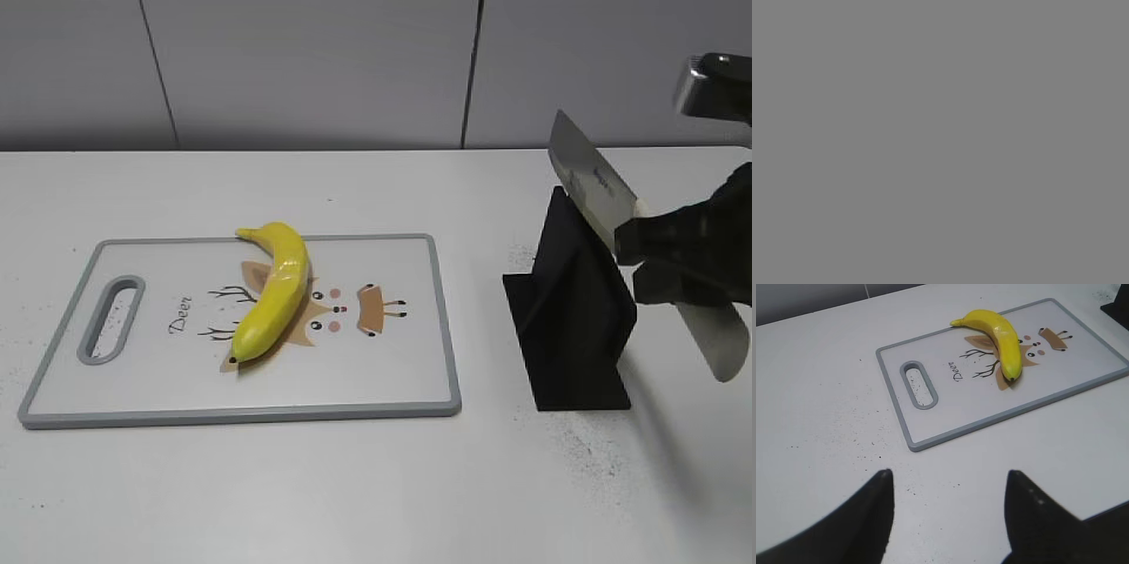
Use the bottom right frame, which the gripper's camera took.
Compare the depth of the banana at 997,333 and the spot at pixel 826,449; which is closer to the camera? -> spot at pixel 826,449
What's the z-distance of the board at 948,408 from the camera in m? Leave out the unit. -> 0.413
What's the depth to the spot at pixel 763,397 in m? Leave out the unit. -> 0.458
